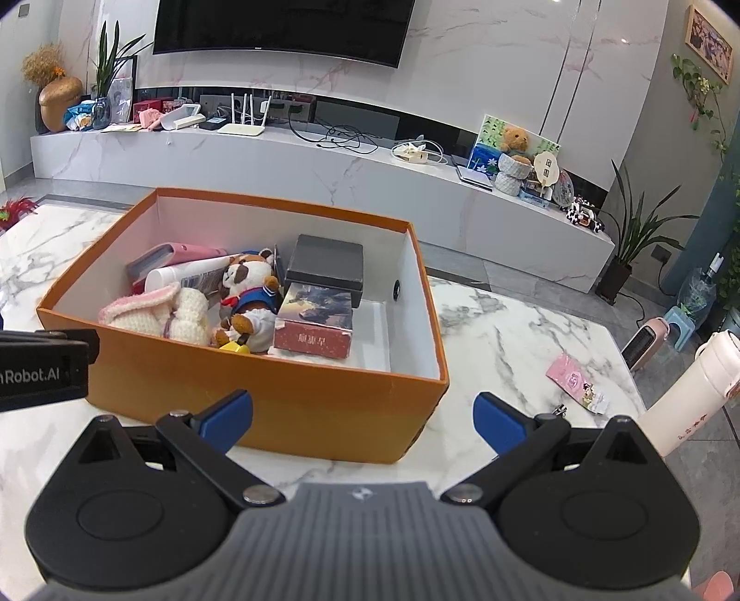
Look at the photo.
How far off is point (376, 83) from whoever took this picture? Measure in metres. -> Roughly 1.27 metres from the viewpoint.
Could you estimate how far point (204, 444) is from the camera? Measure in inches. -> Around 3 inches.
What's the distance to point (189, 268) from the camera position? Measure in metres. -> Close to 0.30 metres.
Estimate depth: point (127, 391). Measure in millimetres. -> I'd estimate 212 millimetres.
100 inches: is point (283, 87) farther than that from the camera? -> no
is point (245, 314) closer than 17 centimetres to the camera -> no
